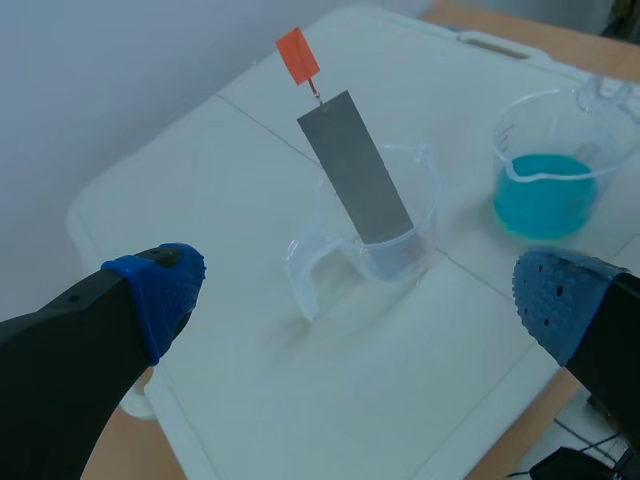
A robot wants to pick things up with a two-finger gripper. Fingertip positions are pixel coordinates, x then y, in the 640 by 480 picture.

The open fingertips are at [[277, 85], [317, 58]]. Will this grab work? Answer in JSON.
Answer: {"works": true}

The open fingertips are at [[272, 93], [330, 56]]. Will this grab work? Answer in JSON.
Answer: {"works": true}

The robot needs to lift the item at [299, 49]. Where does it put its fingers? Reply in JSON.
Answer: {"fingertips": [[279, 87], [324, 61]]}

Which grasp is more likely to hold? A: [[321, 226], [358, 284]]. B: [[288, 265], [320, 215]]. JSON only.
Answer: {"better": "A", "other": "slips"}

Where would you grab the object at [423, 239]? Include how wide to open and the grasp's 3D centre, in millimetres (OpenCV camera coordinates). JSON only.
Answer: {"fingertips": [[352, 286], [379, 229]], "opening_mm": 54, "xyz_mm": [33, 7, 303]}

